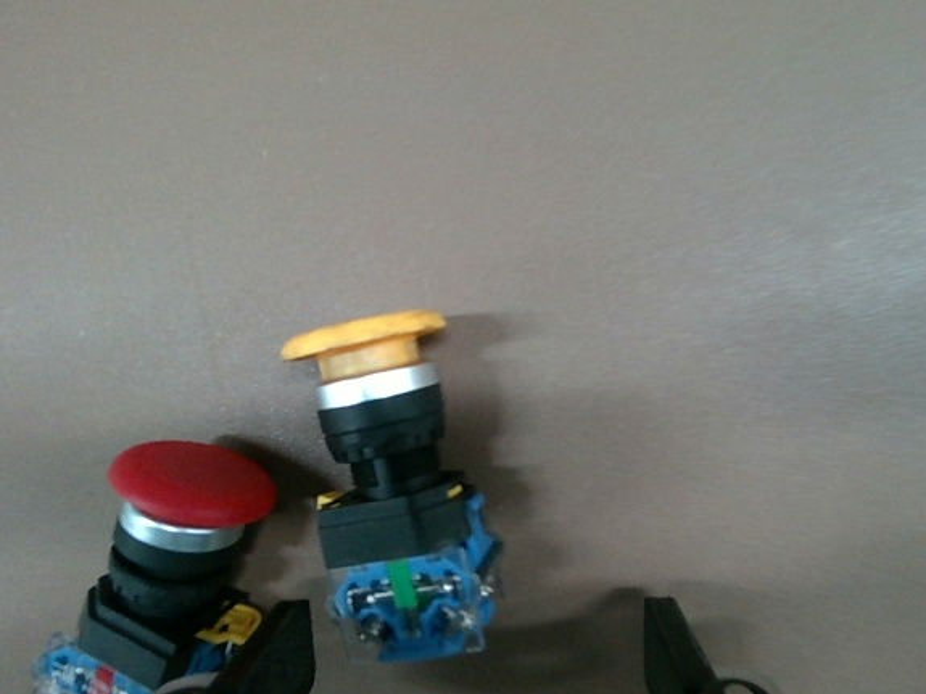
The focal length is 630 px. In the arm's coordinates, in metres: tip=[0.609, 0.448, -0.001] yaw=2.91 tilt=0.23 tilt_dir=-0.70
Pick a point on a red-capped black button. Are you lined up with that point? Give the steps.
Red-capped black button: pixel (158, 564)
Spot straight below the gripper: (477, 615)
Gap right in the image ≈ -0.072 m
Gap up in the image ≈ 0.018 m
Image right, in the arm's axes = (cos(yaw), sin(yaw)) = (cos(2.91), sin(2.91)) = (-0.973, 0.230)
Image up, in the arm's axes = (-sin(yaw), cos(yaw)) = (-0.230, -0.973)
Move = gap right · image right + gap up · image up = -0.072 · (-0.973, 0.230) + 0.018 · (-0.230, -0.973) = (0.066, -0.034) m
Goal = tip + move = (0.609, 0.448) + (0.066, -0.034) = (0.675, 0.414) m
Length of the move = √(0.066² + (-0.034)²) = 0.074 m
Lined up (within 0.02 m)? 0.074 ≥ 0.02, so no
